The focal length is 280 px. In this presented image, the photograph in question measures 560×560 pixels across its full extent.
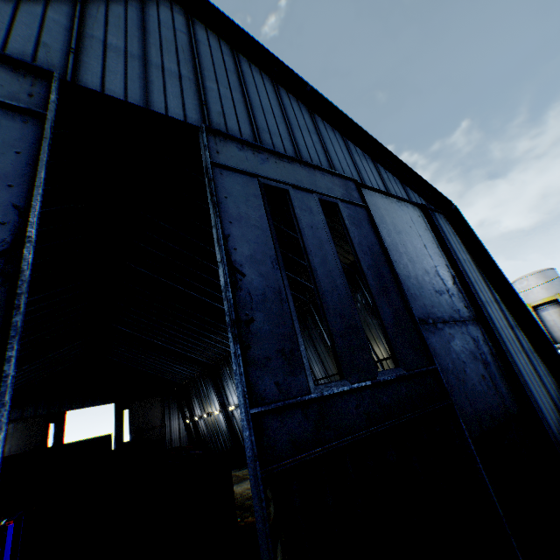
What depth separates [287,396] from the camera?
13.1 feet

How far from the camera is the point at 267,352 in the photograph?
13.6 ft

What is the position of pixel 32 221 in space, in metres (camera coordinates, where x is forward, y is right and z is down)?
(3.27, -2.88, -0.68)

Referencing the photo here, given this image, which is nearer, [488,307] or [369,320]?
[488,307]

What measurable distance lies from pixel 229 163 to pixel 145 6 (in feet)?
17.2

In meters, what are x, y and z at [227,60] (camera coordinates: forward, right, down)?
(7.93, -1.50, -6.21)

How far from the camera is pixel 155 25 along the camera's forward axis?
6.86 metres

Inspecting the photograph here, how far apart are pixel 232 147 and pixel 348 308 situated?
4.16m

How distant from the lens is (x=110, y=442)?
23172 mm

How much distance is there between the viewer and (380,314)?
5.97m

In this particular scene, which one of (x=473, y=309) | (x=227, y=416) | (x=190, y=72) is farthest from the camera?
(x=227, y=416)

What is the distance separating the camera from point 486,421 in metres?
6.45

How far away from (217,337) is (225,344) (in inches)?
55.7

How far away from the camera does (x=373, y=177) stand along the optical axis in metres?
9.49

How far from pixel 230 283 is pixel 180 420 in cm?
4824

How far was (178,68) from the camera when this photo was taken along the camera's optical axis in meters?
6.56

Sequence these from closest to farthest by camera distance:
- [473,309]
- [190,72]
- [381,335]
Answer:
[190,72] < [473,309] < [381,335]

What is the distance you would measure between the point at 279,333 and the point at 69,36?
6.73 m

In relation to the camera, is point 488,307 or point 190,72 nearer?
point 190,72

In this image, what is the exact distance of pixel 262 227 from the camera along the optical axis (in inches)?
209

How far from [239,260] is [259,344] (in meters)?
1.43

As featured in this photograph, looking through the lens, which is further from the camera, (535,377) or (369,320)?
(369,320)

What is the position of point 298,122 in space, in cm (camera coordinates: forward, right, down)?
(850, 57, -479)
